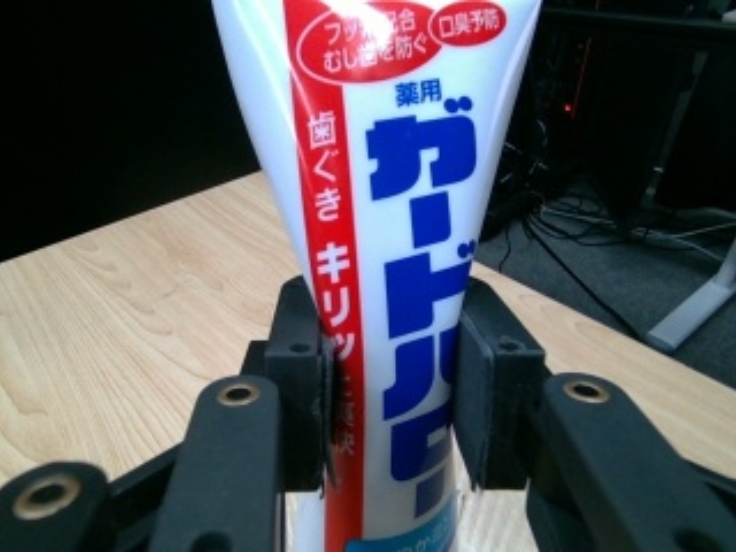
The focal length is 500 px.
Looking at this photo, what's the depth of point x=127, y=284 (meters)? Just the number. 0.426
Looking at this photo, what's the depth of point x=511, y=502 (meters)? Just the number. 0.268
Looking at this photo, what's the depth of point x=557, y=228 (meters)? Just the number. 1.751
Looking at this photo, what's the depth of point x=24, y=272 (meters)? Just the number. 0.440
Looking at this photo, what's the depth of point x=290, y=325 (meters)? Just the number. 0.080
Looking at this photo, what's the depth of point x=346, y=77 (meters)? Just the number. 0.070
